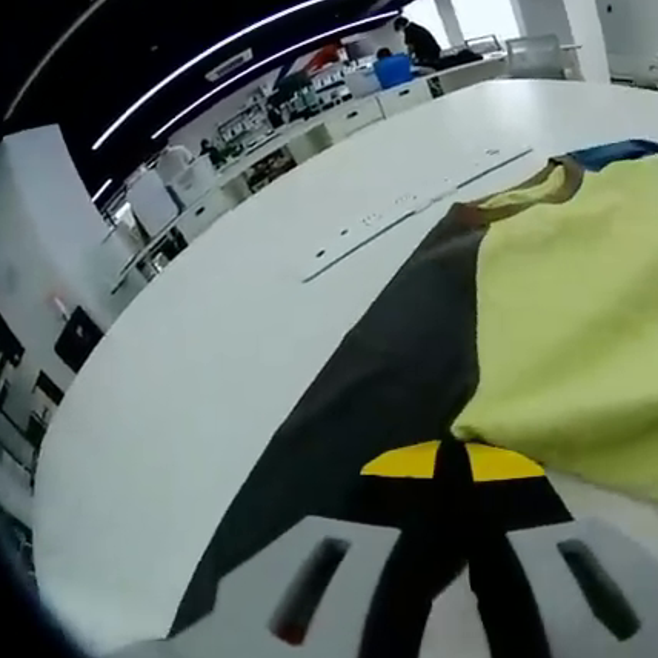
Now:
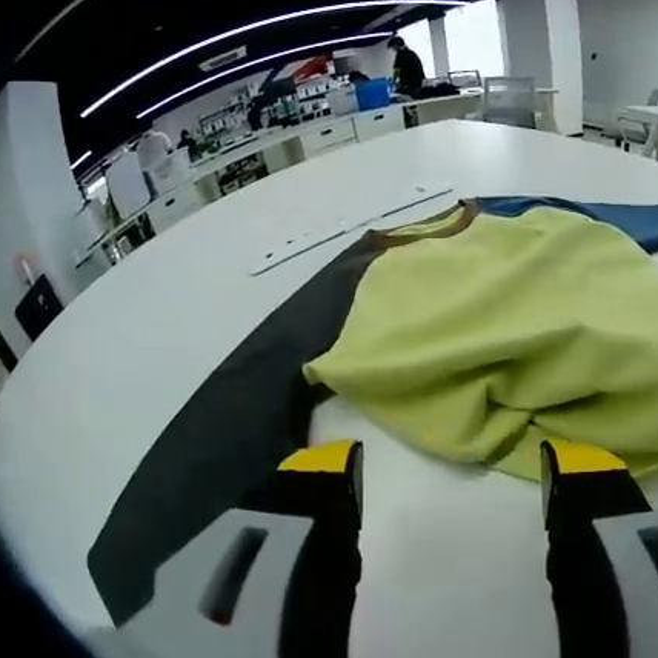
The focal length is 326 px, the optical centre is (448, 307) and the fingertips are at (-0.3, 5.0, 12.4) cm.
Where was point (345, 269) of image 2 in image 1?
[438, 258]
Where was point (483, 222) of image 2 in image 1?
[595, 179]
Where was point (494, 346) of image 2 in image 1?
out of view
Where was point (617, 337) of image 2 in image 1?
out of view
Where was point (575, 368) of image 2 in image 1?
out of view
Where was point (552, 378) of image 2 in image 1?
out of view
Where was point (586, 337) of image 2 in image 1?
out of view
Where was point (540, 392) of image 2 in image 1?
out of view
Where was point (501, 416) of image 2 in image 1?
out of view
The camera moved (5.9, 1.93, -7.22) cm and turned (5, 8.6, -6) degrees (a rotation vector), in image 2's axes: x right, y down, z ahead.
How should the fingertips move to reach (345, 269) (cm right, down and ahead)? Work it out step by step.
Same point in image 1: (438, 258)
Lens distortion: too large to triangulate
Depth ≈ 29.6 cm
Right of the camera ≈ -9.8 cm
Down from the camera ≈ -3.6 cm
From the fingertips = (right, down, depth) − fingertips = (-9.8, -3.6, 29.6) − (-0.3, 5.0, 12.4) = (-9.5, -8.6, 17.2) cm
Between the fingers? no
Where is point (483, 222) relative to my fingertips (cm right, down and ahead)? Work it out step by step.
Same point in image 1: (595, 179)
Lens distortion: too large to triangulate
Depth ≈ 32.9 cm
Right of the camera ≈ 3.7 cm
Down from the camera ≈ -8.9 cm
From the fingertips = (right, down, depth) − fingertips = (3.7, -8.9, 32.9) − (-0.3, 5.0, 12.4) = (4.0, -13.9, 20.5) cm
Between the fingers? no
